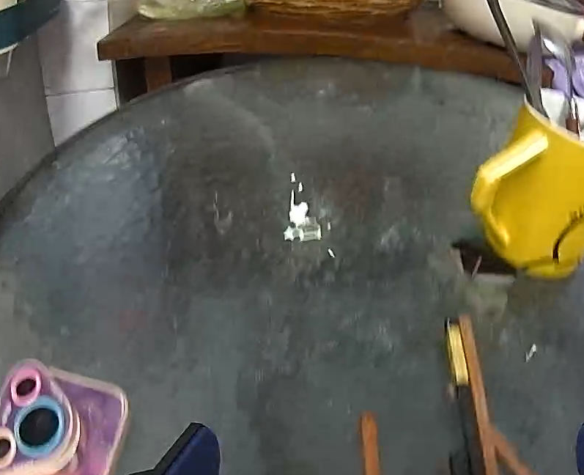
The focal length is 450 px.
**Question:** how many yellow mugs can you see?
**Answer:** just one

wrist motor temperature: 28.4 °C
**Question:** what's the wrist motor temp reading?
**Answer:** The wrist motor is at 28.4 °C.

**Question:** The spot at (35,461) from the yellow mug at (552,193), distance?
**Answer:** Roughly 12.2 inches.

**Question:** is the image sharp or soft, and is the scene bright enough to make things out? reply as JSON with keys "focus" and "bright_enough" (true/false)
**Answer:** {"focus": "soft", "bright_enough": true}

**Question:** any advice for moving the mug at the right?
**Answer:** keep it upright, it's full of utensils

